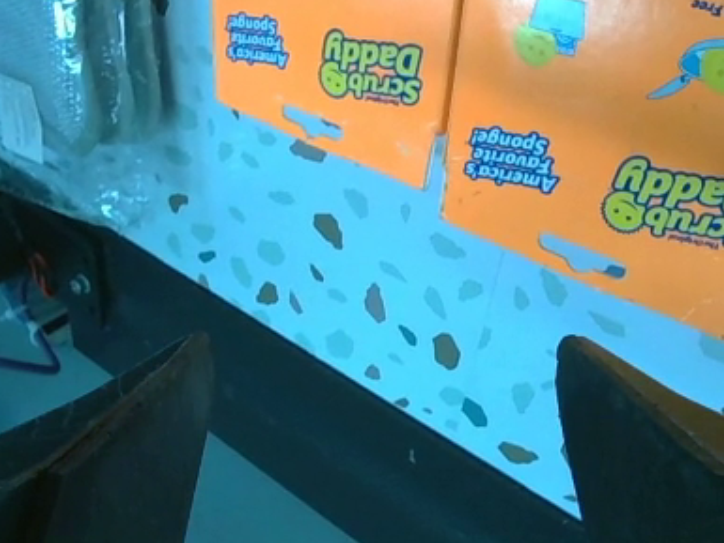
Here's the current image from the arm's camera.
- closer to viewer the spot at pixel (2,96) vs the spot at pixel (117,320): the spot at pixel (2,96)
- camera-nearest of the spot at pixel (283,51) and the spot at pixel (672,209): the spot at pixel (672,209)
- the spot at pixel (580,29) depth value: 0.19 meters
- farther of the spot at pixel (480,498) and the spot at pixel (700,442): the spot at pixel (480,498)
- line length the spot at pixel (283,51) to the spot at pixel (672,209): 0.14 meters
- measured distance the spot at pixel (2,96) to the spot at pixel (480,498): 0.30 meters
